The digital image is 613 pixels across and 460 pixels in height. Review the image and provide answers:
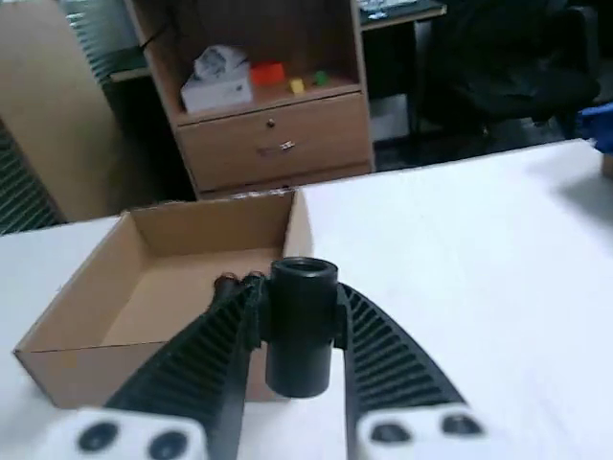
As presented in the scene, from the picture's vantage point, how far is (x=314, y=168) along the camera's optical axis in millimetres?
1007

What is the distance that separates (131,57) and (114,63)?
11.3 centimetres

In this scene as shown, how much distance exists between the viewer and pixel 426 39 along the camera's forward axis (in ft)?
4.421

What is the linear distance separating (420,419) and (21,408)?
0.278 m

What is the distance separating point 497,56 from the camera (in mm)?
1285

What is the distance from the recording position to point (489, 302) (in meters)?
0.260

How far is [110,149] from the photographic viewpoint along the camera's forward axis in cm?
106.8

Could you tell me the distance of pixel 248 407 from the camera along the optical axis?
0.235 m

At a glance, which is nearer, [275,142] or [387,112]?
[275,142]

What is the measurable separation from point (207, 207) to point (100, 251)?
0.081 m

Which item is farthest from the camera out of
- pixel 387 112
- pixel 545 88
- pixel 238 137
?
pixel 387 112

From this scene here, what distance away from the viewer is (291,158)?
991 mm

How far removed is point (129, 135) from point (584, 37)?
4.002ft

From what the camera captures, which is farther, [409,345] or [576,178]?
[576,178]

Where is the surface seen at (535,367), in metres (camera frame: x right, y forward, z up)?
(0.117, 0.220, -0.073)

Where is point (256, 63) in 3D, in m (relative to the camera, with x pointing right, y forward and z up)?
(-0.121, 1.107, 0.406)

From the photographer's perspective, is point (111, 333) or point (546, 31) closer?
point (111, 333)

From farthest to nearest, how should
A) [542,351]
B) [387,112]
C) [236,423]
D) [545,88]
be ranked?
[387,112]
[545,88]
[542,351]
[236,423]

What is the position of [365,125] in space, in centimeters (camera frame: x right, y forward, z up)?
(13.6, 95.9, 21.8)

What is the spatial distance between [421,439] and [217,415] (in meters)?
0.037

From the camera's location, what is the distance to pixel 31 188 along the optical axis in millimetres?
816

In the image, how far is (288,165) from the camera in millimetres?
1000

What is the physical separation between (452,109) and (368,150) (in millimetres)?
462
